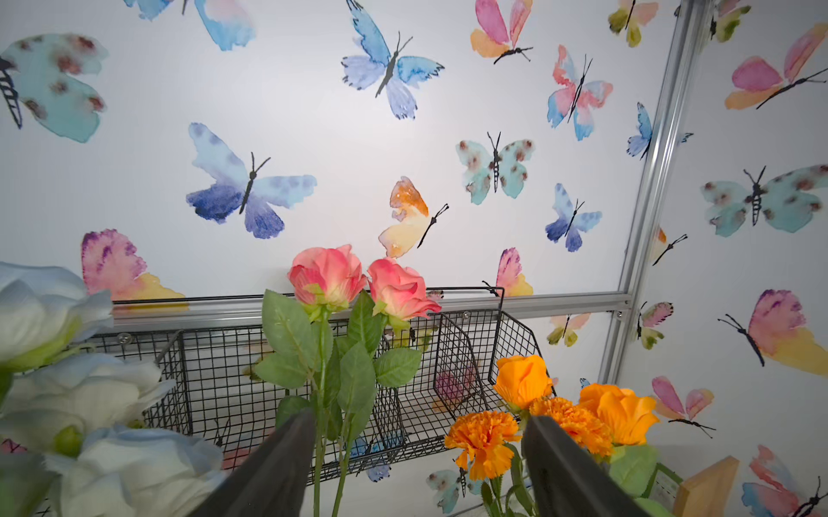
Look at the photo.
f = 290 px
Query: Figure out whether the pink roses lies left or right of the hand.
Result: left
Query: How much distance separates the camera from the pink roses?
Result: approximately 275 mm
